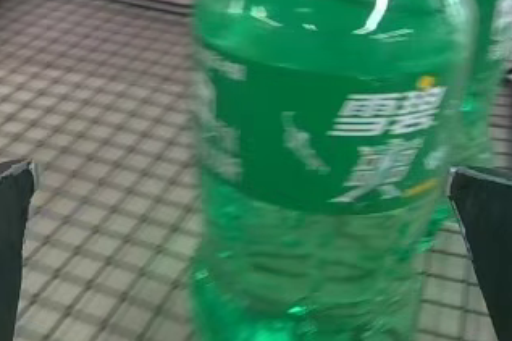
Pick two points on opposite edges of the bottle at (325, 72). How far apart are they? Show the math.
Real size: about 5.7 cm
Edges: (195, 72), (470, 74)
Size in the image = sqrt((470 - 195)^2 + (74 - 72)^2) = 275 px
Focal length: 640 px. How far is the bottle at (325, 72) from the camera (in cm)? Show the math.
Depth = focal length * real size / size in the image = 640 * 5.7 / 275 = 13.3 cm
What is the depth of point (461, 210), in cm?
10.1
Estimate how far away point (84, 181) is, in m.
0.27
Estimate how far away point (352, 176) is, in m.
0.13
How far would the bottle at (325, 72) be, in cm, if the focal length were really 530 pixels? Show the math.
Depth = focal length * real size / size in the image = 530 * 5.7 / 275 = 11.0 cm
